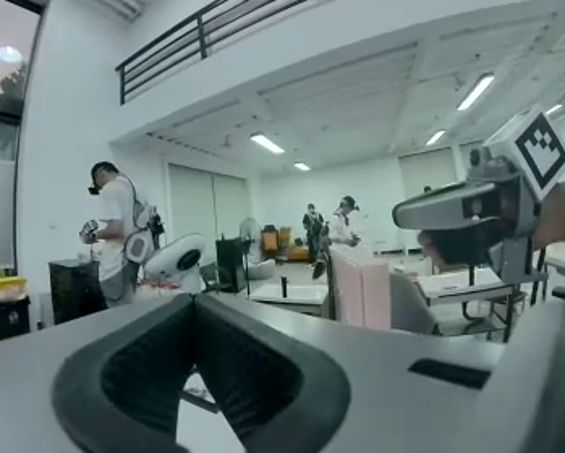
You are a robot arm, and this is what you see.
Measure how far the surface at column 379, row 178 and the surface at column 229, row 254 are from each other. (in centimetres) Round it. Roughly 418 centimeters.
Depth reading at the surface at column 229, row 254 in centimetres? Round it. Roughly 463 centimeters.
I want to know how far the surface at column 107, row 211 is from the camera. (in centimetres) Round it. Roughly 124 centimeters.
How far back from the lens is the surface at column 78, row 222 in centimetres? Round it. Roughly 222 centimeters.
Estimate the distance that separates the surface at column 76, row 131 and the surface at column 107, row 211. (in centimetres) Round it. Roughly 197 centimeters.
